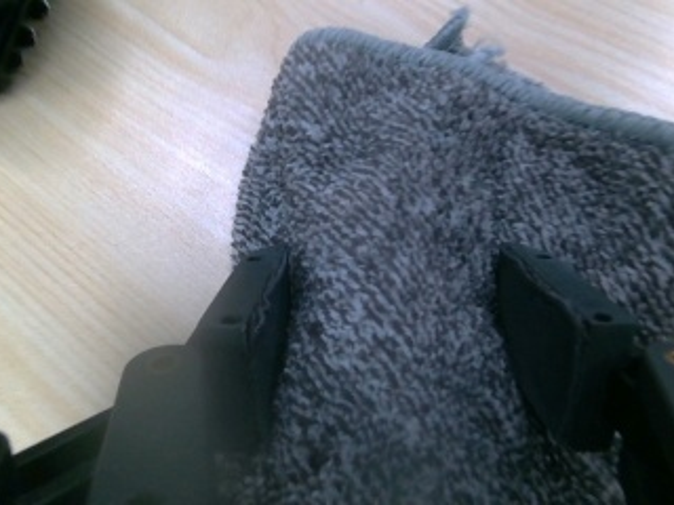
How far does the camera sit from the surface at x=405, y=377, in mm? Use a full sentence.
The surface at x=405, y=377 has a depth from the camera of 86 millimeters.
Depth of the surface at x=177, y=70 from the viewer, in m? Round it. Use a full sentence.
The surface at x=177, y=70 appears at a camera distance of 0.14 meters.
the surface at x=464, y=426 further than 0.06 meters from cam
Yes
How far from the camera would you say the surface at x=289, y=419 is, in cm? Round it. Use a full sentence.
Seen from the camera, the surface at x=289, y=419 lies at a depth of 8 centimeters.
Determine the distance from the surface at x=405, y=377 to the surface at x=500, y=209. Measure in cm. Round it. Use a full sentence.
The distance from the surface at x=405, y=377 to the surface at x=500, y=209 is 4 centimeters.
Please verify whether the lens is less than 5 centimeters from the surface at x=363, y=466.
No
